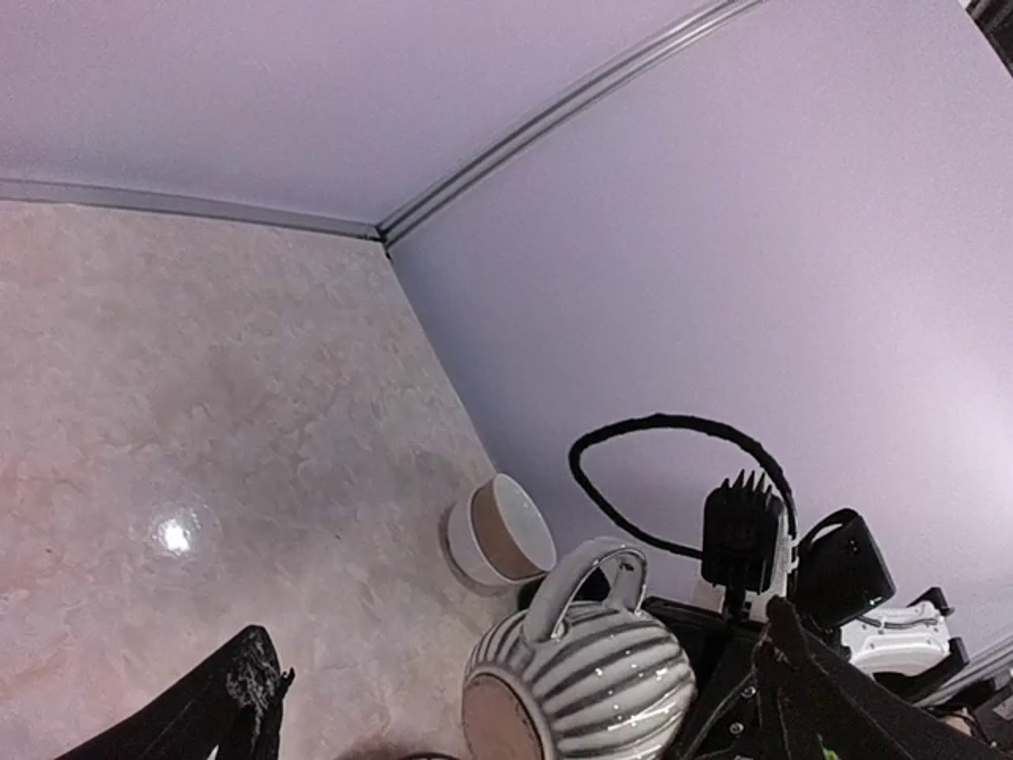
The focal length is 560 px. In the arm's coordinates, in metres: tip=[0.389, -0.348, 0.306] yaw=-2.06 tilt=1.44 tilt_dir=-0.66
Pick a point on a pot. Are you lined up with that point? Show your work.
Pot: pixel (578, 683)
Going straight down, the gripper lands at: (95, 734)
Gap right in the picture ~ 0.091 m
Gap up in the picture ~ 0.031 m
Picture right, in the arm's axes = (cos(yaw), sin(yaw)) = (cos(-2.06), sin(-2.06)) = (-0.470, -0.883)
Picture up, in the arm's axes = (-sin(yaw), cos(yaw)) = (0.883, -0.470)
Move = gap right * picture right + gap up * picture up = 0.091 * (-0.470, -0.883) + 0.031 * (0.883, -0.470) = (-0.015, -0.095) m
Goal = tip + move = (0.389, -0.348) + (-0.015, -0.095) = (0.374, -0.443) m
Distance to move = sqrt((-0.015)**2 + (-0.095)**2) = 0.096 m
Lined up (within 0.02 m)? 0.096 >= 0.02, so no
